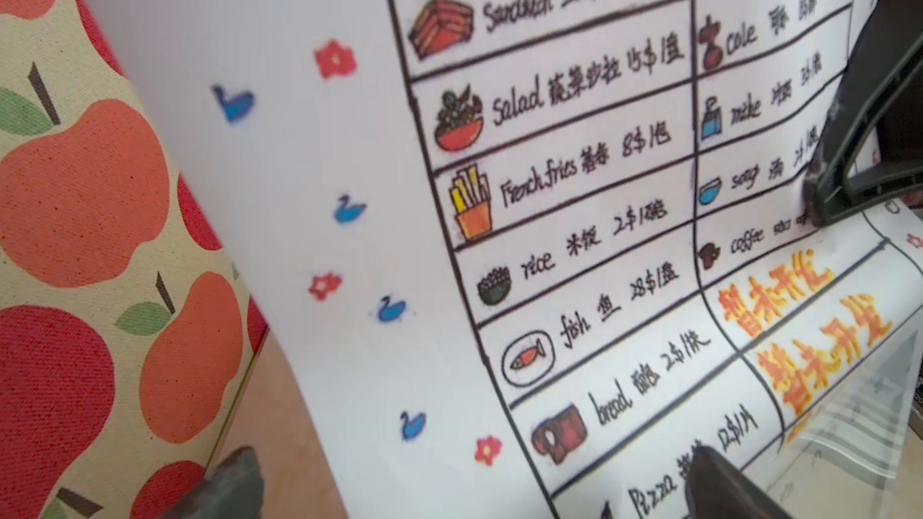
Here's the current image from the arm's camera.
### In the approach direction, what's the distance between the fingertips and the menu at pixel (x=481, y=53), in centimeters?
2.3 cm ahead.

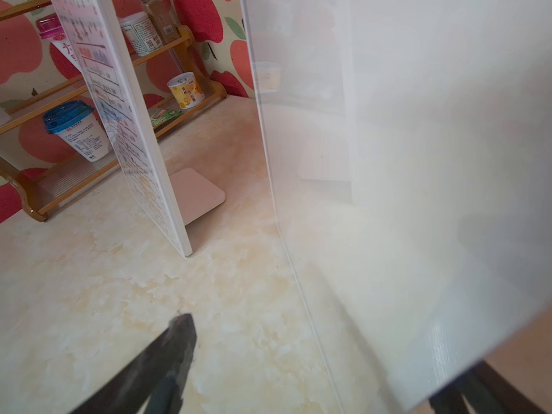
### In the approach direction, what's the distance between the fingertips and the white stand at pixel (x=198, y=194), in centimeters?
31.5 cm ahead.

